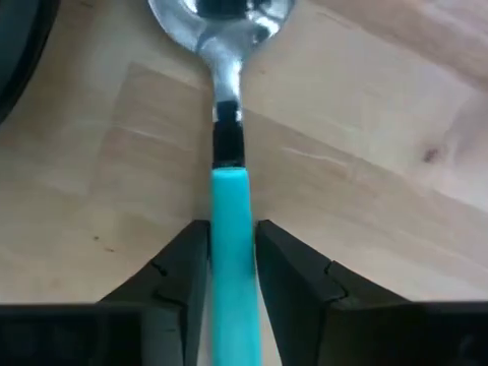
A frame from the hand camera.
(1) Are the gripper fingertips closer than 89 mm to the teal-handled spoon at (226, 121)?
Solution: Yes.
